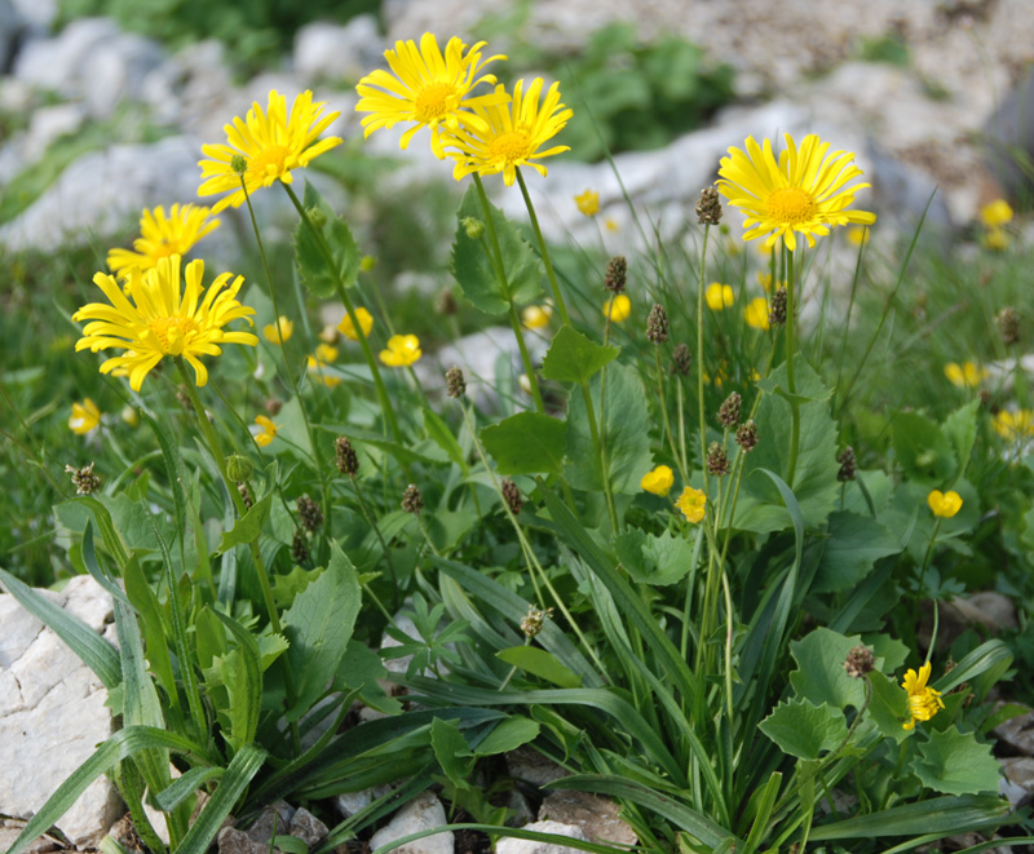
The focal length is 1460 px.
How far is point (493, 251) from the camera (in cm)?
49.6
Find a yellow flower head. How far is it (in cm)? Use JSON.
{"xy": [163, 318], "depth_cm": 43.0}
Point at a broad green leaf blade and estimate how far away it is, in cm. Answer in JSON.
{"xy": [526, 443], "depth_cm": 48.1}
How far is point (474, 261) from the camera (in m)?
0.49
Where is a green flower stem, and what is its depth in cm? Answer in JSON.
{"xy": [352, 315], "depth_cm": 50.4}
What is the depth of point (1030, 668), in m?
0.52
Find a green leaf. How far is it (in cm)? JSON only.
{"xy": [321, 629], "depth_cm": 45.8}
